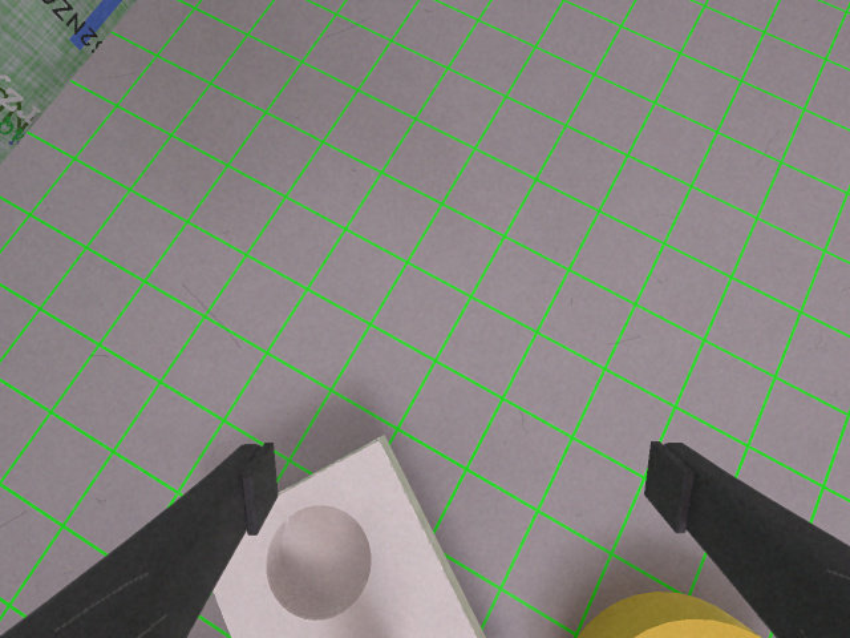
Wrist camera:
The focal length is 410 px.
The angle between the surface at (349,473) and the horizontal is 0 degrees.
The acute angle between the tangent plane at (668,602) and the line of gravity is 0 degrees.
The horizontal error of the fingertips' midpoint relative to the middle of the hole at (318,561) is 70 mm.
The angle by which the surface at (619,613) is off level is 90 degrees.
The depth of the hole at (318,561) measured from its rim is 17 mm.
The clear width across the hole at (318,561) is 42 mm.
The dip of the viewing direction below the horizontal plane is 79 degrees.
